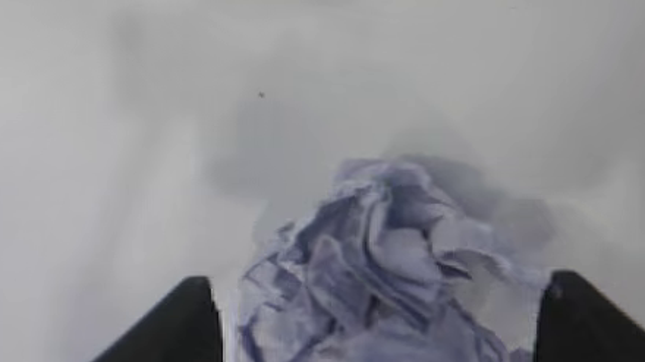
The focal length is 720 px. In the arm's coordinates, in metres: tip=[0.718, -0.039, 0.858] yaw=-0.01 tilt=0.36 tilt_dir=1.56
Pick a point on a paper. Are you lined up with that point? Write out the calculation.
Paper: at (378, 320)
Spot straight below the gripper: (371, 261)
Gap right in the picture ≈ 0.001 m
Gap up in the picture ≈ -0.010 m
Picture right, in the arm's axes = (cos(yaw), sin(yaw)) = (cos(-0.01), sin(-0.01)) = (1.000, -0.010)
Picture up, in the arm's axes = (-sin(yaw), cos(yaw)) = (0.010, 1.000)
Move = gap right * picture right + gap up * picture up = 0.001 * (1.000, -0.010) + (-0.010) * (0.010, 1.000) = (0.001, -0.010) m
Goal = tip + move = (0.718, -0.039) + (0.001, -0.010) = (0.719, -0.049) m
Distance to move = sqrt(0.001^2 + (-0.010)^2) = 0.010 m
Lined up (within 0.02 m)? 0.010 < 0.02, so yes
